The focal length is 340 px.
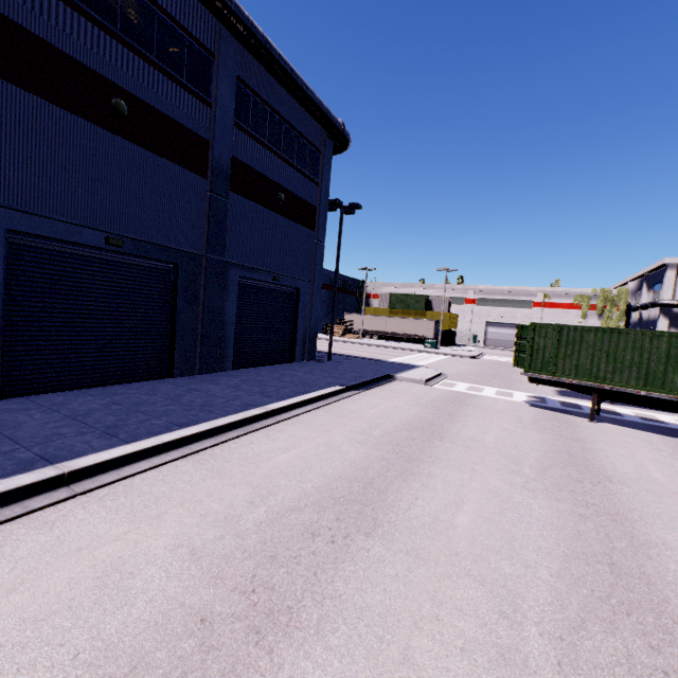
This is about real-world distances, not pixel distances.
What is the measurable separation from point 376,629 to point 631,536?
4.86 meters

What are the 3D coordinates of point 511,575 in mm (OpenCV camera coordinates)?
(2236, 3075, 4402)

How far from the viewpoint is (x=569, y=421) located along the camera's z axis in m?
12.8

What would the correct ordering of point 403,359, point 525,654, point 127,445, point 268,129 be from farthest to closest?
point 403,359
point 268,129
point 127,445
point 525,654

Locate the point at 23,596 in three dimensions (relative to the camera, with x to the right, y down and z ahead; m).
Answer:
(-3.24, 2.65, 3.49)

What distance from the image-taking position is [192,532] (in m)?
4.70

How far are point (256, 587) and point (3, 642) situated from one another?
2.22m

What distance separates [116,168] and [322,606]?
12762mm

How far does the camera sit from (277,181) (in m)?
17.2

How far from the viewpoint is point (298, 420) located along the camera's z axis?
33.1ft

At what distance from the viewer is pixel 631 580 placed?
452 cm

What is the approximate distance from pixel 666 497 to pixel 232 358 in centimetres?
1489

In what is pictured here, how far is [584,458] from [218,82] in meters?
17.9

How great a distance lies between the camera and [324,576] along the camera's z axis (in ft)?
13.5

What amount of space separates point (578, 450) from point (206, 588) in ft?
33.0

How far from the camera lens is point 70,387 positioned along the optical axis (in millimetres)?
10469

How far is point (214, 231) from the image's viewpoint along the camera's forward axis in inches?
548

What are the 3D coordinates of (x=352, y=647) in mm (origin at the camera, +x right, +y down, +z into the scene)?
(127, 2962, 3252)

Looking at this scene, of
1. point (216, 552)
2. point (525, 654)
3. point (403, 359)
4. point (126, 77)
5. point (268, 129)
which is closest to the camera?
point (525, 654)

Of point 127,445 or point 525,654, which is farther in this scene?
point 127,445

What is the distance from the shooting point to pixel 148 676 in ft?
9.35

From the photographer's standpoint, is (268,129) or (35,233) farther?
(268,129)
